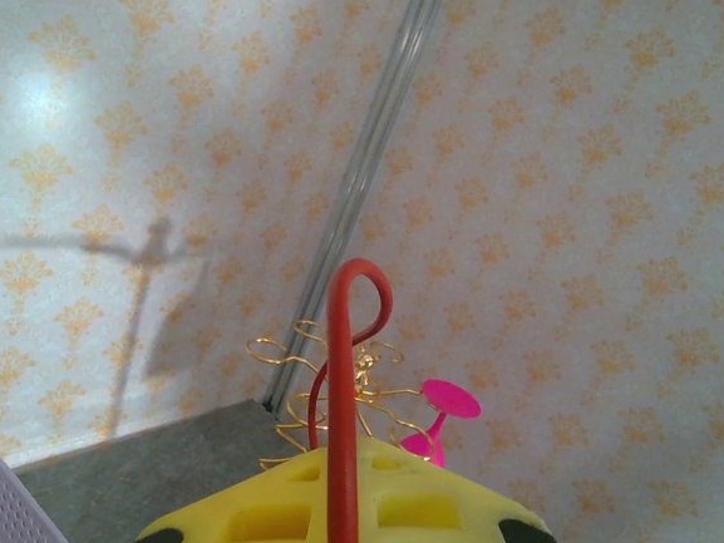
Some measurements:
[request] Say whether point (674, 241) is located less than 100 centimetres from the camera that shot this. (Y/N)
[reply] Y.
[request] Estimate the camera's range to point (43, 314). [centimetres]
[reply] Estimated at 56.8 centimetres.
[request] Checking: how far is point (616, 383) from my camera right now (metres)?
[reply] Its depth is about 0.660 metres.
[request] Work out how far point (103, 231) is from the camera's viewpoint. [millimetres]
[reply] It's roughly 579 millimetres from the lens.
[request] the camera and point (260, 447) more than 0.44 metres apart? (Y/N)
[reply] Y.
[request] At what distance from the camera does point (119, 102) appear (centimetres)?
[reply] Roughly 52.5 centimetres from the viewpoint.
